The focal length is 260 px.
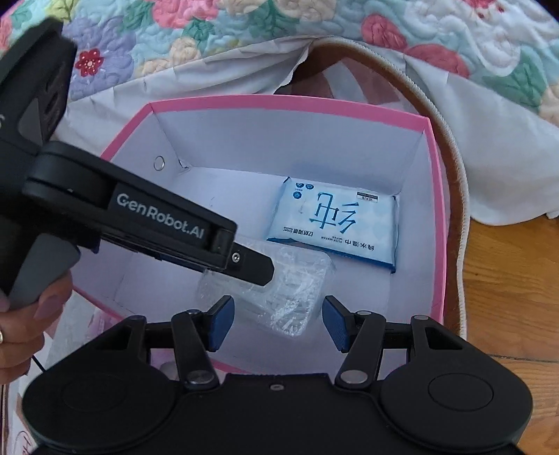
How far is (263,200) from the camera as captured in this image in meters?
0.282

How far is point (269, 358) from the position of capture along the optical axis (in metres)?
0.207

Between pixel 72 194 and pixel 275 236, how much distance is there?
18.3cm

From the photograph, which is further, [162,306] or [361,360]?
[162,306]

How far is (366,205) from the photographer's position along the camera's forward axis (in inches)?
9.56

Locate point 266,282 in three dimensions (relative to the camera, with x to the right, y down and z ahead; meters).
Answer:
(-0.006, 0.022, 0.143)

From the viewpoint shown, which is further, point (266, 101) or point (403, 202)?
point (403, 202)

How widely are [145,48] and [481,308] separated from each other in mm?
522

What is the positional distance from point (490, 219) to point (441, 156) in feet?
0.353

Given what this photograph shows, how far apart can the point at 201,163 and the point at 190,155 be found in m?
0.019

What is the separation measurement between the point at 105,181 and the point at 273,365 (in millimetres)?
191

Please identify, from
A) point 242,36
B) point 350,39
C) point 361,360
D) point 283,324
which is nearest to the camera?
point 361,360

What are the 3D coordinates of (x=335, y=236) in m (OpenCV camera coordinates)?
(0.052, -0.005, 0.229)

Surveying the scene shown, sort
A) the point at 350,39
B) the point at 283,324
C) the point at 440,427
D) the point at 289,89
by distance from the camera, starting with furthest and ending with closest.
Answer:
the point at 289,89, the point at 350,39, the point at 283,324, the point at 440,427

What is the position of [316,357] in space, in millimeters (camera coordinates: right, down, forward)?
(33, 96, 203)

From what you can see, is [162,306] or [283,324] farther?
[162,306]

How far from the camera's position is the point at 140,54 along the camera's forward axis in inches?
10.10

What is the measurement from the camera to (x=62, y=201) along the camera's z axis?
0.192 feet

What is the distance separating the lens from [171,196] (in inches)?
3.22

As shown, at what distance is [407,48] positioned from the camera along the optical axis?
16.0cm

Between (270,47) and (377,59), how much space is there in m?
0.130

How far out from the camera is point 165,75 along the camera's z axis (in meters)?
0.284

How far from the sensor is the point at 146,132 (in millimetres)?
249
